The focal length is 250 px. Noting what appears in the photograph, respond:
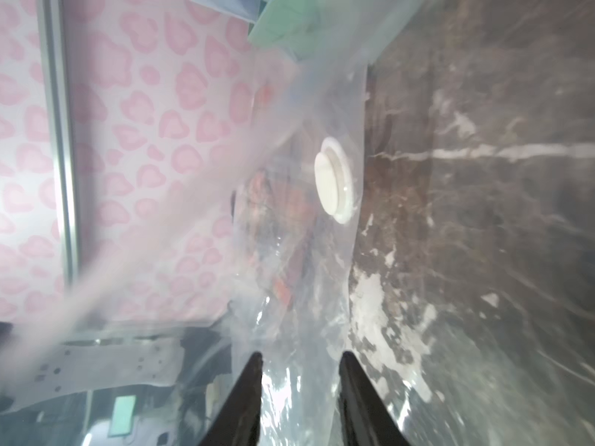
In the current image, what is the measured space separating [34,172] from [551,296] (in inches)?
31.41

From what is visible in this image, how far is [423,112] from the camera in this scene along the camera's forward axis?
176 mm

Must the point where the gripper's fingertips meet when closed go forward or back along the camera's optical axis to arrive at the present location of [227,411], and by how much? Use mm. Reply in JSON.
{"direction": "back", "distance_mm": 29}

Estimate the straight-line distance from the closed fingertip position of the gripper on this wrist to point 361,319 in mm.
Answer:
133

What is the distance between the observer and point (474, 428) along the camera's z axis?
126mm

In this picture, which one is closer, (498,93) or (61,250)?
(498,93)

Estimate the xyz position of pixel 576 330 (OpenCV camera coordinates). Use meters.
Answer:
(0.110, 0.040, 0.097)

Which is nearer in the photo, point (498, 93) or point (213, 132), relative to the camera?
point (498, 93)

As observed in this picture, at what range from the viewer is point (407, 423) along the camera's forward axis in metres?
0.163

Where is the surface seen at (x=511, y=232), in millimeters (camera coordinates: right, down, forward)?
(104, 4, 120)

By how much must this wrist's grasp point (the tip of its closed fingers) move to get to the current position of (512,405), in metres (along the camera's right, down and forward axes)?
(0.097, 0.027, 0.018)

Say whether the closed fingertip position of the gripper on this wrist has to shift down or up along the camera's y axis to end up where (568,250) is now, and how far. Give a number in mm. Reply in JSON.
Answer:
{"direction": "up", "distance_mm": 40}

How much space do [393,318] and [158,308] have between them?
2.573 ft

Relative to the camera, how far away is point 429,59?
176mm

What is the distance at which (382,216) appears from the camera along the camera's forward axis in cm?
20.3

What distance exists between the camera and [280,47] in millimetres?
357

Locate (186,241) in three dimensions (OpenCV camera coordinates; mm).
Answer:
(-311, 48, 703)

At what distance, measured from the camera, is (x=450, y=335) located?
143mm

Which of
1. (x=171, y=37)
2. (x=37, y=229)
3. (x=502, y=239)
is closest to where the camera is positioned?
(x=502, y=239)

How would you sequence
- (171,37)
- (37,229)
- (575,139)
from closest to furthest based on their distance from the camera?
(575,139), (171,37), (37,229)

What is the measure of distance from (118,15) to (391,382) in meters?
0.678

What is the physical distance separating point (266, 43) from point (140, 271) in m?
0.635

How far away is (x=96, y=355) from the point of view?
0.323 metres

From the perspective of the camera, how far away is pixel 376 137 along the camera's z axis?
0.219 meters

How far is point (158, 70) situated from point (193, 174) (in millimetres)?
214

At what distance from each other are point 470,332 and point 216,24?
0.631 meters
